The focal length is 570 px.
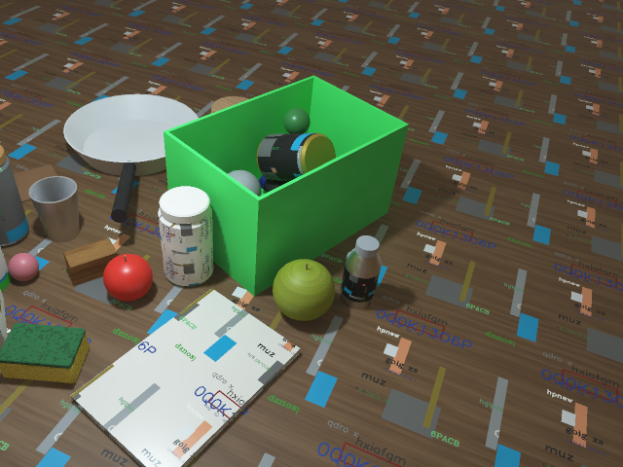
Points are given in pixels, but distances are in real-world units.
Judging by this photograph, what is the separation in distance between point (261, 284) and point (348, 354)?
0.155 metres

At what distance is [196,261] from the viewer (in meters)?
0.768

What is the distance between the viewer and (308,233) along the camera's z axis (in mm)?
816

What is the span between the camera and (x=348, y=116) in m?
0.939

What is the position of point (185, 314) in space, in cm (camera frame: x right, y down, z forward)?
(-16.6, 10.7, 74.8)

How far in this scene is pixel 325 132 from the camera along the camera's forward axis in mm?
993

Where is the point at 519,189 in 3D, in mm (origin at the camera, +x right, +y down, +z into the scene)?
(380, -81, 1065)

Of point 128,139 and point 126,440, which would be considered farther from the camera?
point 128,139

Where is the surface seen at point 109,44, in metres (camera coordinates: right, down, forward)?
(-0.494, -0.463, 1.379)

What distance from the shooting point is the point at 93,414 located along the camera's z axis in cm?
62.7

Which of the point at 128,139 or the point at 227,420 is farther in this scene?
the point at 128,139

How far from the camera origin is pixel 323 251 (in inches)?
34.63

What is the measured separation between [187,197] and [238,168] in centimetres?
20.7

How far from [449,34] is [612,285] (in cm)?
97.1

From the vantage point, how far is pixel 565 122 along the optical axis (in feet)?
4.207

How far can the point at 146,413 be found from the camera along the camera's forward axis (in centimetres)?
63.6

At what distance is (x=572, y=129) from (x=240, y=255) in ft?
2.802

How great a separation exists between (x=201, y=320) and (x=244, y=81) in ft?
2.354

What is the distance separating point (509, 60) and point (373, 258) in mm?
1002

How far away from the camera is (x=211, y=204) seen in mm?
776
